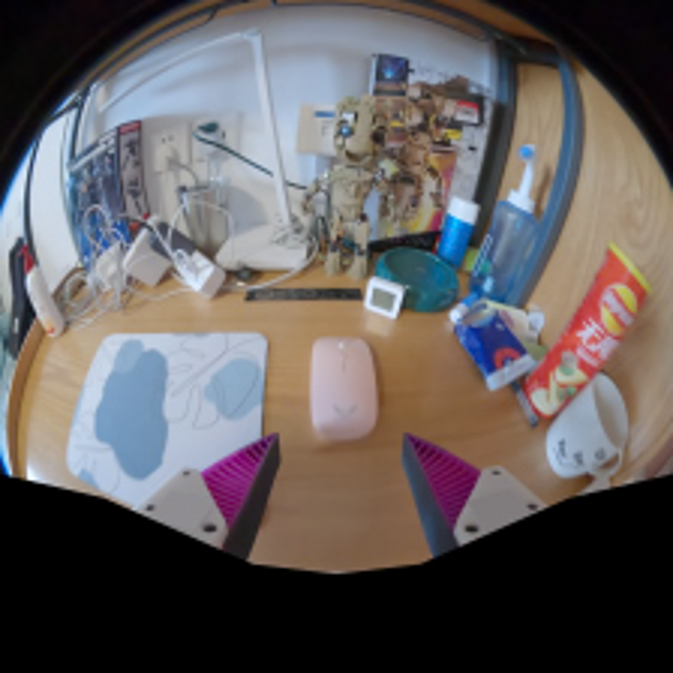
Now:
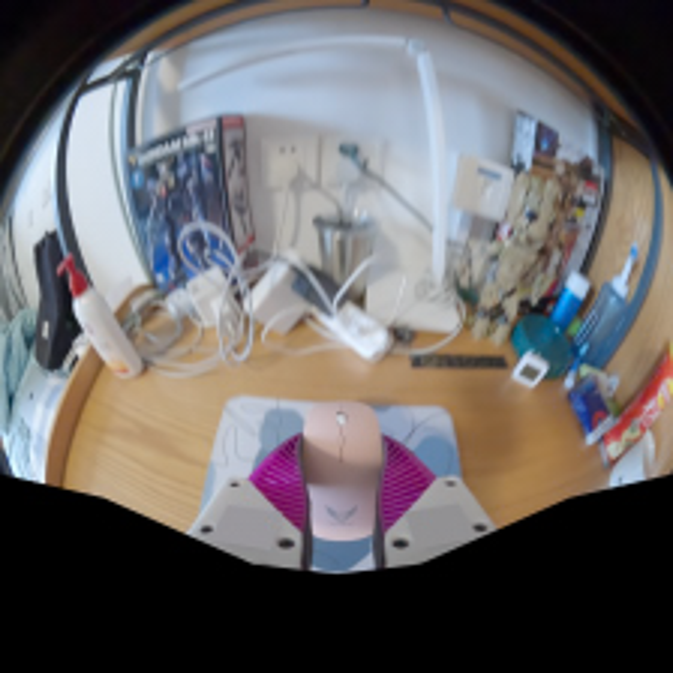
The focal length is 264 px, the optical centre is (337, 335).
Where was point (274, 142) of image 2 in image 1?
[158, 135]
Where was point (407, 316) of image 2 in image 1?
[248, 258]
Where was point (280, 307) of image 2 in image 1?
[145, 263]
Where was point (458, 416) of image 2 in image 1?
[275, 341]
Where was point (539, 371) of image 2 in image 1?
[394, 296]
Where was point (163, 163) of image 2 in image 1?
[85, 168]
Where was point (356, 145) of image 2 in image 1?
[215, 123]
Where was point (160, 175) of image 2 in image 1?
[83, 177]
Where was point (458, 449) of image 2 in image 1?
[267, 372]
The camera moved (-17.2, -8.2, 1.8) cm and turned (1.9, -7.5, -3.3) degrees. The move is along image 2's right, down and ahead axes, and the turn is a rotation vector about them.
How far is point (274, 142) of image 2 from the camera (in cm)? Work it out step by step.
In image 1: (158, 135)
Lens distortion: too large to triangulate
Depth ~ 31.0 cm
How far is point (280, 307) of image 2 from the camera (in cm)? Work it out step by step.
In image 1: (145, 263)
Lens distortion: too large to triangulate
Depth ~ 33.0 cm
